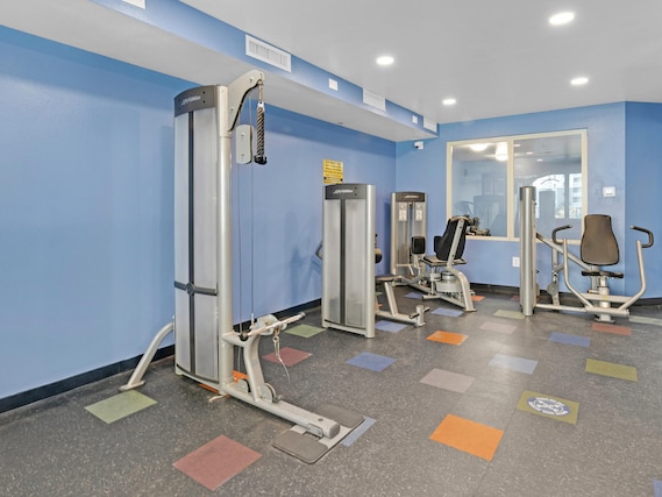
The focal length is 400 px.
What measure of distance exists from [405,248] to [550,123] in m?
2.67

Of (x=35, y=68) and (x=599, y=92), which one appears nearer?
(x=35, y=68)

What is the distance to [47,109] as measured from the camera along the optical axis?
8.22 ft

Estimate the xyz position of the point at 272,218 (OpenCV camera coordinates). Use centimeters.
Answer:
(-64, -33, 437)

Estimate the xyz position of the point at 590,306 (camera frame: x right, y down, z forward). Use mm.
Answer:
(2848, 640, 4479)

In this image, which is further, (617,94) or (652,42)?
(617,94)

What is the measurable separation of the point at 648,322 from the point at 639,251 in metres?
0.78

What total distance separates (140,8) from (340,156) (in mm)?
3326

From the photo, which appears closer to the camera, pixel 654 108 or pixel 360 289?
pixel 360 289

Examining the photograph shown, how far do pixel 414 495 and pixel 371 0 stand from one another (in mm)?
2828

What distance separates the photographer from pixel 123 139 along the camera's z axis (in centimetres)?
292

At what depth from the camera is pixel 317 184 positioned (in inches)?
196

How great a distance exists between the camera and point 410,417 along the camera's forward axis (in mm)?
2362

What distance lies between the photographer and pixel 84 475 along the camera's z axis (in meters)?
1.80

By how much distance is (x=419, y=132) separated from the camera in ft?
19.5

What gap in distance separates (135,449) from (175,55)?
258 cm

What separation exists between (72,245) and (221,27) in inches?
72.8

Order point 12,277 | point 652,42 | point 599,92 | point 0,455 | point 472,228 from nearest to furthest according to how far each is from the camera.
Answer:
point 0,455, point 12,277, point 652,42, point 599,92, point 472,228

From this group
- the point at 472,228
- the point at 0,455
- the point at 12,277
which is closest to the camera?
the point at 0,455

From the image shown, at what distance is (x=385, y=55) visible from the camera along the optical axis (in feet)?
11.6

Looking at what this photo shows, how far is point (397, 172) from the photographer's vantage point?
22.5 feet

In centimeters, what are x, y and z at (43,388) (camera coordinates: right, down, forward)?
(-185, 90, 251)

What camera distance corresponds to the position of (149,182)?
3097 millimetres
